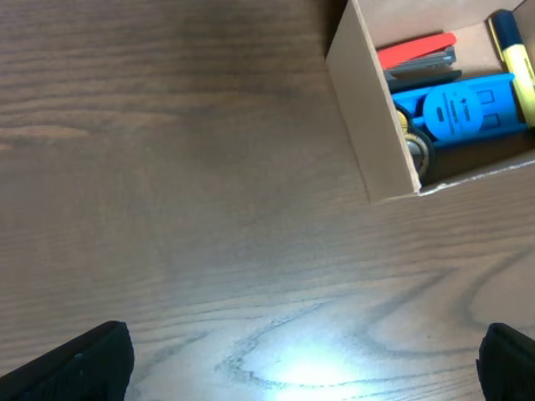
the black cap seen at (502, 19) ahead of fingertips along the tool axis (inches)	12.2
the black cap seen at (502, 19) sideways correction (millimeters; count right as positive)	+181
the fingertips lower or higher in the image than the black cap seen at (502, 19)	lower
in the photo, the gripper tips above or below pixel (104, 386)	above
